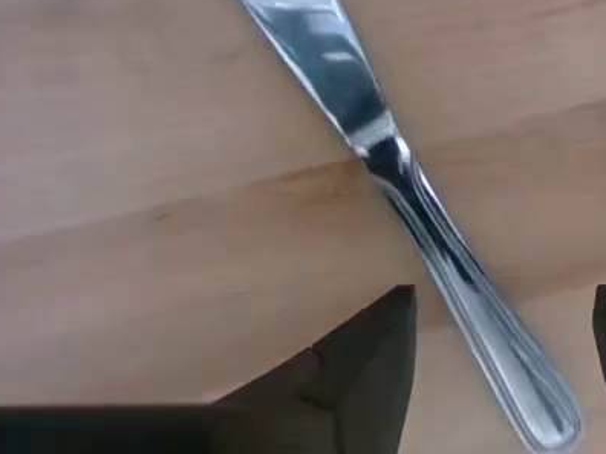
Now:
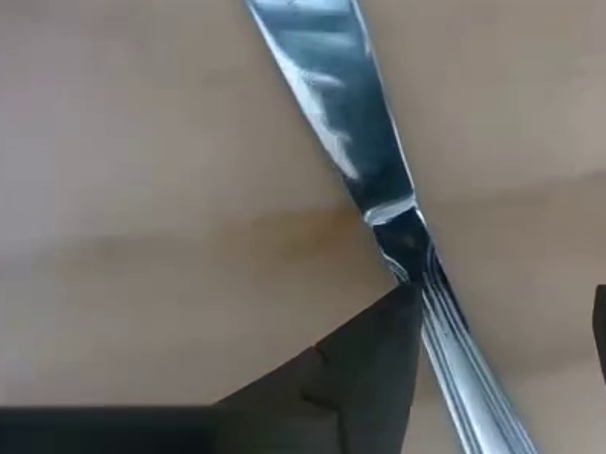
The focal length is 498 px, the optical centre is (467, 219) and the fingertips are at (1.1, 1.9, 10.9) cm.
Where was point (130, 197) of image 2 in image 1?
[168, 171]
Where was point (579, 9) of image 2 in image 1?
out of view
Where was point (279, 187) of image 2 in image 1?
[288, 148]
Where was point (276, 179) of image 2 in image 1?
[284, 142]
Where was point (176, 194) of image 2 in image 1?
[204, 165]
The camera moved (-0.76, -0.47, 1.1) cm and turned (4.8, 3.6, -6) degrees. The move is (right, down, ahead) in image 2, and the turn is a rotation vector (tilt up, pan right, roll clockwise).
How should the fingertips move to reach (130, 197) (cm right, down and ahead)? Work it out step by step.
Match in image 1: (168, 171)
Lens distortion: small, but the parallax is too slight for a reliable depth
Depth ~ 9.2 cm
Right of the camera = (x - centre x) * depth / focal length = (130 - 467) * 9.2 / 498 = -6.2 cm
Down from the camera = (y - centre y) * depth / focal length = (197 - 219) * 9.2 / 498 = -0.4 cm
From the fingertips = (right, down, depth) - fingertips = (-6.2, -0.4, 9.2) - (1.1, 1.9, 10.9) = (-7.3, -2.3, -1.7) cm
Would the fingertips close on that exact spot? no
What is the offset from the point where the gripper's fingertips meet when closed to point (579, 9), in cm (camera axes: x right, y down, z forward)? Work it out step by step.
Match in image 1: out of view, so can't triangulate
Depth ~ 11.0 cm
Right of the camera = (x - centre x) * depth / focal length = (579 - 467) * 11.0 / 498 = 2.5 cm
Down from the camera = (y - centre y) * depth / focal length = (9 - 219) * 11.0 / 498 = -4.6 cm
From the fingertips = (right, down, depth) - fingertips = (2.5, -4.6, 11.0) - (1.1, 1.9, 10.9) = (1.4, -6.5, 0.1) cm
Would the fingertips close on that exact spot? no
